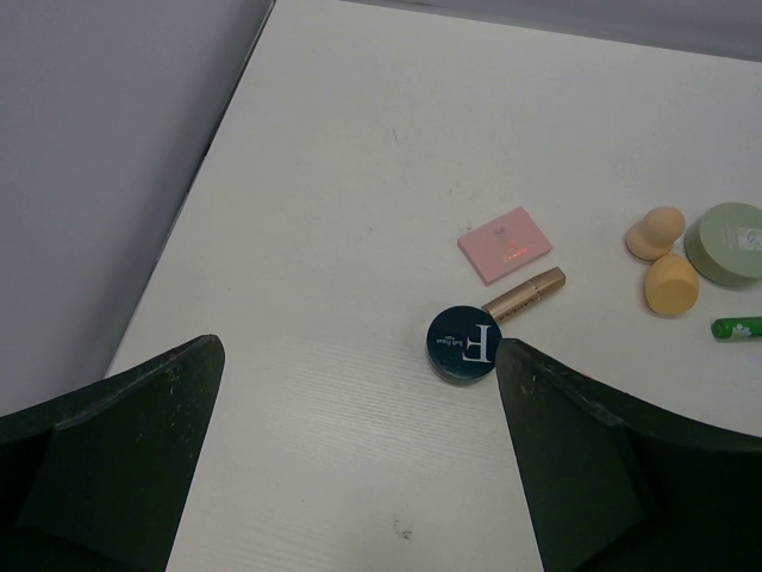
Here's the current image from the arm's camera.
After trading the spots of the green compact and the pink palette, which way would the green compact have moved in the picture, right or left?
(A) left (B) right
A
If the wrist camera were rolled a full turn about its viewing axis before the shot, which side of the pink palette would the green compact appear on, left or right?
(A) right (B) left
A
